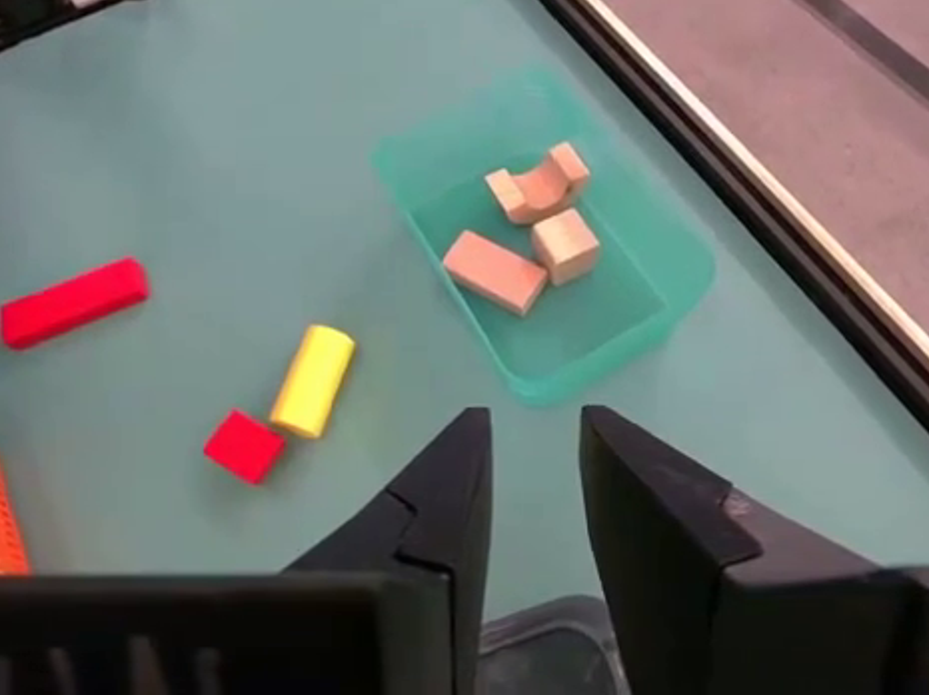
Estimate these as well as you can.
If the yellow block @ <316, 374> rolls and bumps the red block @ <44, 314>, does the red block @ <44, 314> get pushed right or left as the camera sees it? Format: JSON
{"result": "left"}
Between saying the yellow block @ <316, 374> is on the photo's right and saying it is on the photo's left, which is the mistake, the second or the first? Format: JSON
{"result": "the first"}
